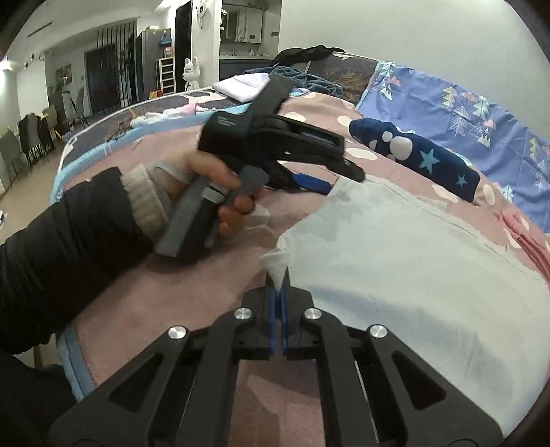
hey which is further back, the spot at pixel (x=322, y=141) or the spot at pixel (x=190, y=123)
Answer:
spot at pixel (x=190, y=123)
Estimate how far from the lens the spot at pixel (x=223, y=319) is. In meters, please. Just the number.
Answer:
0.075
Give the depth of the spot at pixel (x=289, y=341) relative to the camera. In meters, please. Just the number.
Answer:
0.070
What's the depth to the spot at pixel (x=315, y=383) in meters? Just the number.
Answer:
0.106
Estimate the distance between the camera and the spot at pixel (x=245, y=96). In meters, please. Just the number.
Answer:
0.691
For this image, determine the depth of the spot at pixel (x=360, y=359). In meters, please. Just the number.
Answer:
0.062
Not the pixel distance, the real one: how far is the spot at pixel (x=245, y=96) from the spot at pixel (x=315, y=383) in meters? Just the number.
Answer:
0.826
